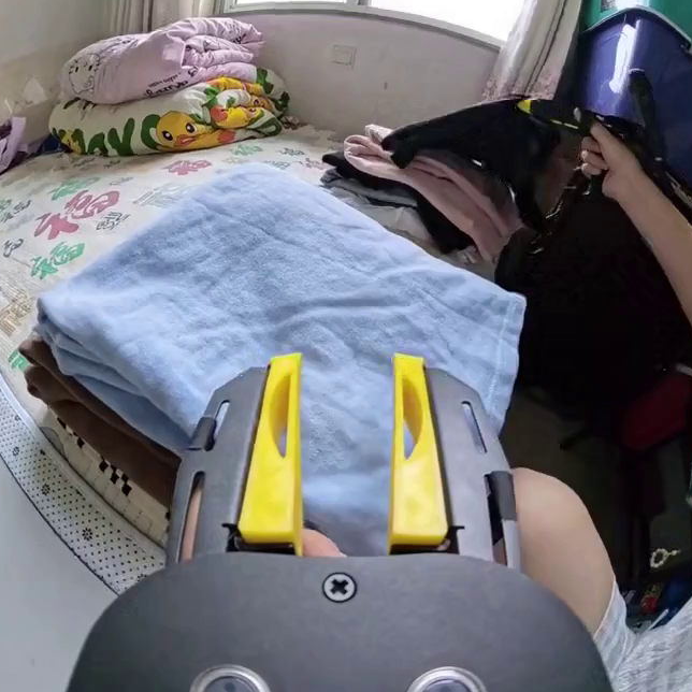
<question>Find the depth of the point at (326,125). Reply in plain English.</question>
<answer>1.049 m from the camera.</answer>
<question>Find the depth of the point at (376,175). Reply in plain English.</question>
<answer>0.493 m from the camera.</answer>
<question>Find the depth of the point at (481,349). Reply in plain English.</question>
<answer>0.216 m from the camera.</answer>
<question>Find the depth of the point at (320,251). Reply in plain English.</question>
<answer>0.229 m from the camera.</answer>
